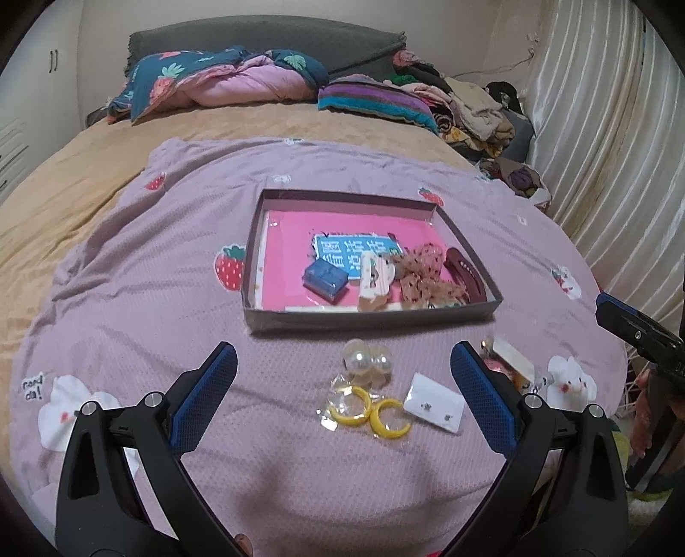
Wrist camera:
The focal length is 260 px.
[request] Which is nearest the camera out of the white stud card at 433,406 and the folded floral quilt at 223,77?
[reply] white stud card
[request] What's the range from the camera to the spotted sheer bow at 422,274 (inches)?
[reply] 13
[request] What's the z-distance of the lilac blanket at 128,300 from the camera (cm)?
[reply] 23
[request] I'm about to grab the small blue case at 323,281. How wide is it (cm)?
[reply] 5
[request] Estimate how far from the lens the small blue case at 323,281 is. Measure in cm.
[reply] 28
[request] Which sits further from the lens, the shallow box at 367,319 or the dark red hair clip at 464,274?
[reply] dark red hair clip
